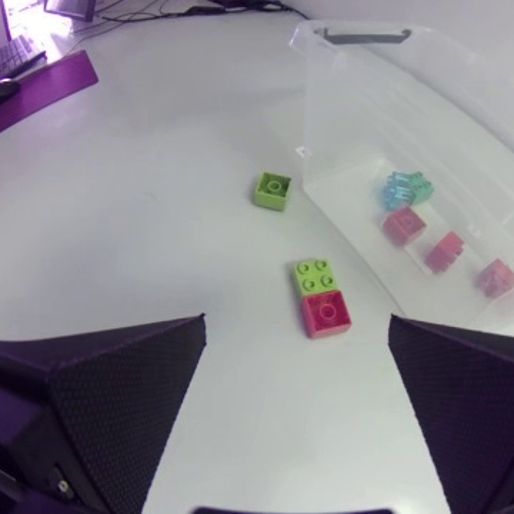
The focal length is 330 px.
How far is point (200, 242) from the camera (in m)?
0.300
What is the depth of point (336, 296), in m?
0.266
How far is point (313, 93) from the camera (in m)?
0.255
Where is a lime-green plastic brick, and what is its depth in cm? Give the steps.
Position in the image: (316, 280)
Edge pixels: (295, 280), (331, 273)
Size in pixels = √((331 - 295)² + (280 - 273)²) = 37 px
True size ≈ 3.2 cm
Depth = focal length × true size / size in pixels = 330 × 3.2 / 37 = 28.5 cm
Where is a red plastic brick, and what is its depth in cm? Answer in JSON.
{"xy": [324, 313], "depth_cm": 26.0}
